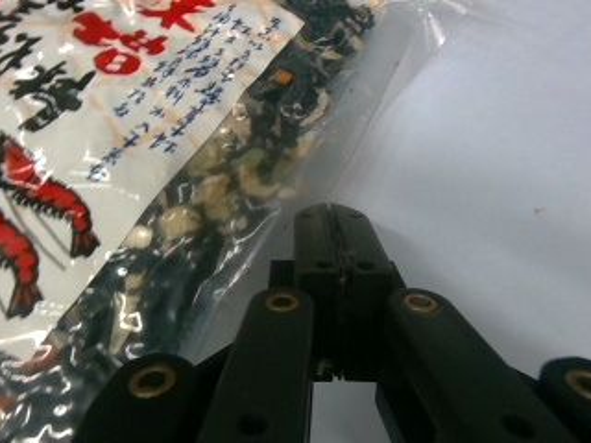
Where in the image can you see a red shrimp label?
(84, 185)

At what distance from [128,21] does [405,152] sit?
0.09 m

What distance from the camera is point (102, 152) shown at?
9.7 cm

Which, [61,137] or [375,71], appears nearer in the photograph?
[61,137]

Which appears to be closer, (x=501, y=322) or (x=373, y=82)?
(x=501, y=322)

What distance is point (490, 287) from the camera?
0.11 metres

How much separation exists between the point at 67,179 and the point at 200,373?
60 mm

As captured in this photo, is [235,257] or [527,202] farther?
[527,202]

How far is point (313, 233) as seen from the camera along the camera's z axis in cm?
8.9

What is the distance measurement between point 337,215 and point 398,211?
0.085ft

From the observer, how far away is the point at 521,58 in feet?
0.45

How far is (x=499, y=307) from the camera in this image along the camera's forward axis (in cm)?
10.6

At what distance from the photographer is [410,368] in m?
0.06

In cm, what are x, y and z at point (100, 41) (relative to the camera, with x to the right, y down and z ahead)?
(-5.6, -5.2, 11.3)

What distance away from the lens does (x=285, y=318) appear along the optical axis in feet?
0.23

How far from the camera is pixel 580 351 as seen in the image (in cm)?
10.2

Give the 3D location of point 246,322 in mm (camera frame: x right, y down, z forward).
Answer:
(-8, 17, 68)
